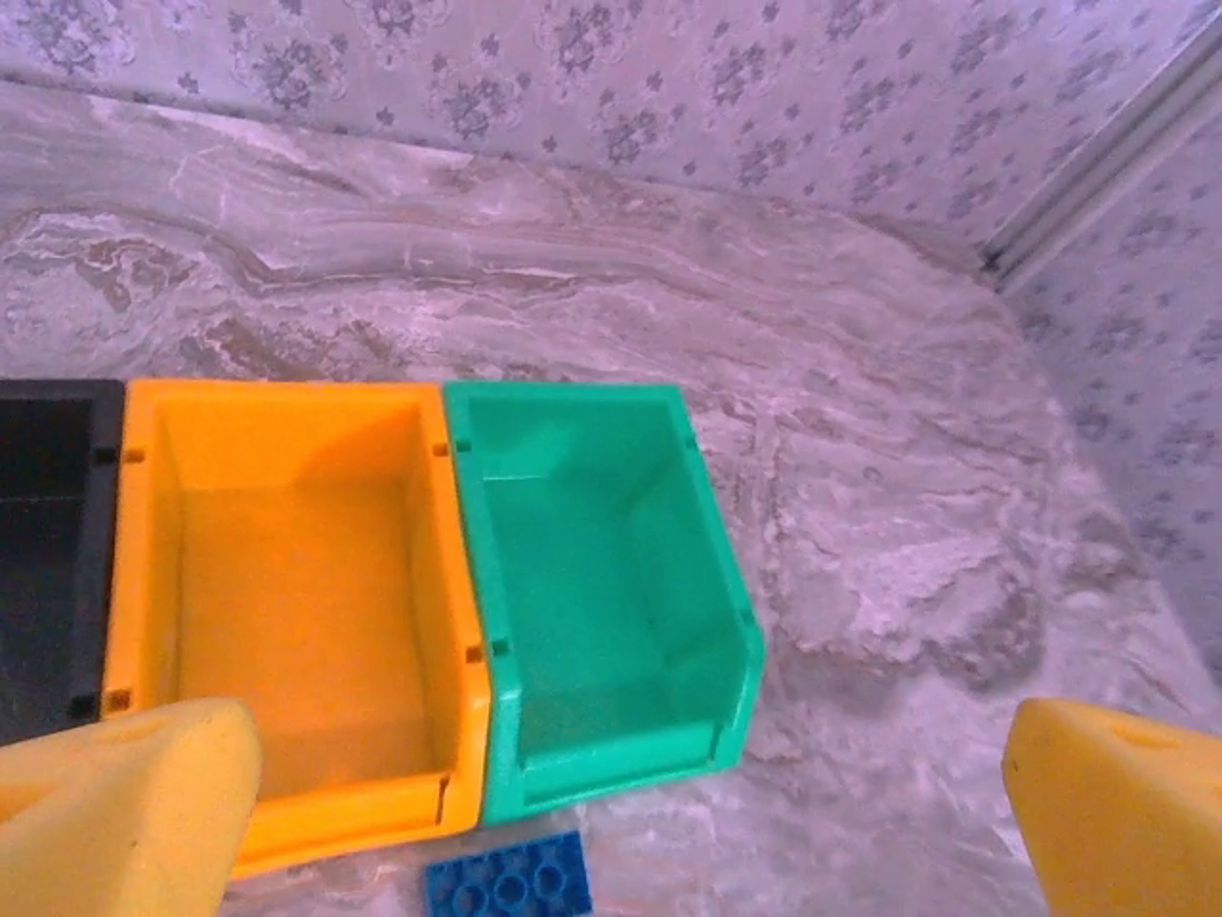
Q1. Tell me how far into the scene the orange bin located at (x=287, y=574) sits, measured from the camera.
Options: 13.5 inches | 8.8 inches
A1. 13.5 inches

Q2. Depth of the blue brick from the viewer?
Options: 16.4 inches | 23.0 inches | 11.7 inches | 8.4 inches
A2. 11.7 inches

Q3. How long is the green bin located at (x=592, y=574) at its longest point?
Options: 3.6 inches | 7.2 inches
A3. 7.2 inches

Q4. How far away does the black bin located at (x=48, y=554) sit from the point where this was shot?
Options: 6.1 inches | 12.3 inches
A4. 12.3 inches

Q5. What is the depth value of the green bin located at (x=592, y=574)?
Options: 30.2 inches | 15.7 inches | 8.2 inches | 57.9 inches
A5. 15.7 inches

